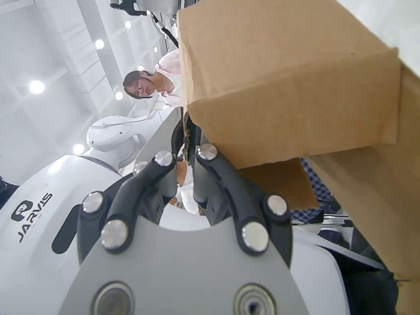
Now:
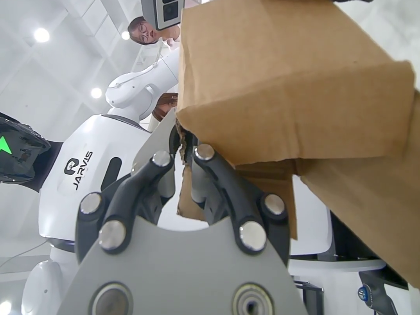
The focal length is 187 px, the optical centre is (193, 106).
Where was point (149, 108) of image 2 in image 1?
[131, 156]
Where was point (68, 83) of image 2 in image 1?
[51, 137]
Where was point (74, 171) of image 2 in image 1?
[23, 217]
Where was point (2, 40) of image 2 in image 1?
out of view
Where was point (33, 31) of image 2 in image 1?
[29, 82]
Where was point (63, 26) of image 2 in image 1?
[60, 82]
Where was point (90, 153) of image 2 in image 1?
[50, 195]
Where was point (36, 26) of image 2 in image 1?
[34, 78]
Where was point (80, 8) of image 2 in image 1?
[80, 68]
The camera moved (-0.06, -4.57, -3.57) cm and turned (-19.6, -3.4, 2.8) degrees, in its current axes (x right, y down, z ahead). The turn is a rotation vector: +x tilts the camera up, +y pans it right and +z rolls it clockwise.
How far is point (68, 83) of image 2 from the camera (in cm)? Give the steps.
Match in image 1: (51, 137)
Lens distortion: small
With the camera's turn undone = (51, 137) rotated by (19.6, 3.4, -2.8) degrees = (68, 79)
Disparity in y = 79 - 83 = -4 px, too small to triangulate
Estimated depth ~ 387.8 cm
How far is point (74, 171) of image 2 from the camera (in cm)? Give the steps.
Match in image 1: (23, 217)
Lens distortion: too large to triangulate
Estimated depth ~ 34.5 cm
